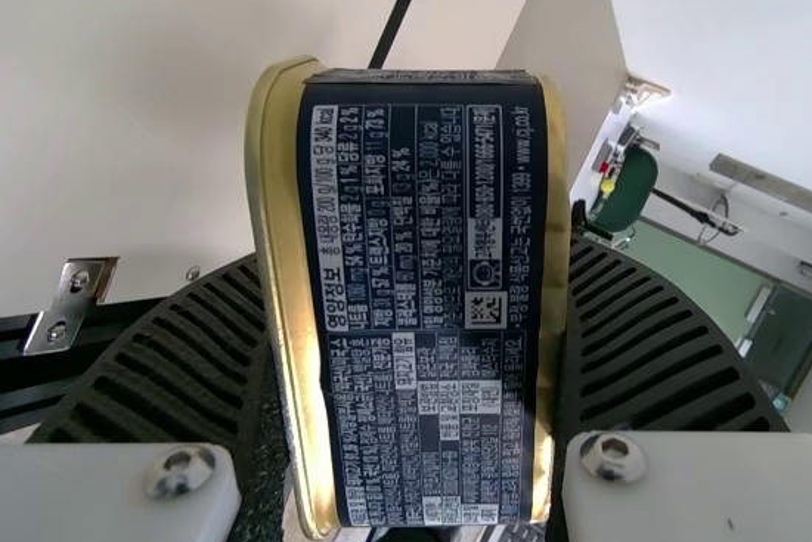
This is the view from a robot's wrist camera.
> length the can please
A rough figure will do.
Best guess, 0.08 metres.
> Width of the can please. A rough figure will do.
My estimate is 0.05 metres.
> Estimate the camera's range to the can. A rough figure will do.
Its depth is about 0.09 metres.
